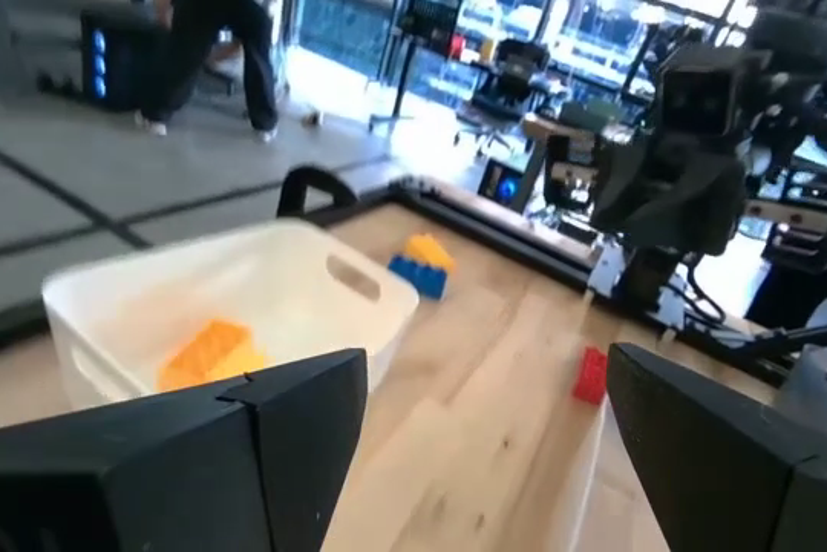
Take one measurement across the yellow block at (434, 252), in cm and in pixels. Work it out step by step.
Real size ≈ 5.9 cm
Edge pixels: (406, 242), (452, 258)
Size in the image = √((452 - 406)² + (258 - 242)²) = 49 px
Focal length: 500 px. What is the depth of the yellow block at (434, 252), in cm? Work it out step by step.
Distance = focal length · real size / size in the image = 500 · 5.9 / 49 = 60.2 cm
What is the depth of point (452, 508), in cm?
31.9
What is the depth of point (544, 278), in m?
0.671
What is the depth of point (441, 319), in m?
0.509
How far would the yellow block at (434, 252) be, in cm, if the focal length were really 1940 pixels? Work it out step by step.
Distance = focal length · real size / size in the image = 1940 · 5.9 / 49 = 233.6 cm
